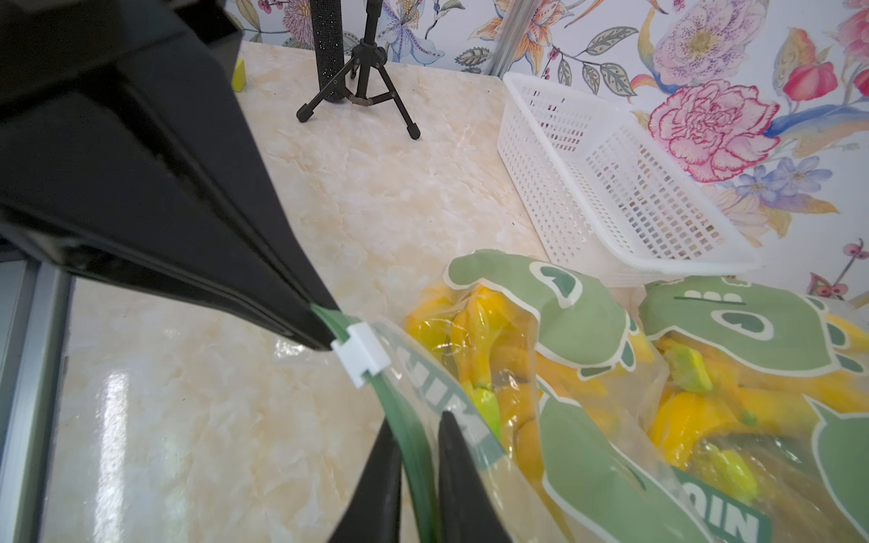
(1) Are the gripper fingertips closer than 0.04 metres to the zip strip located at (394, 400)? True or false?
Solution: True
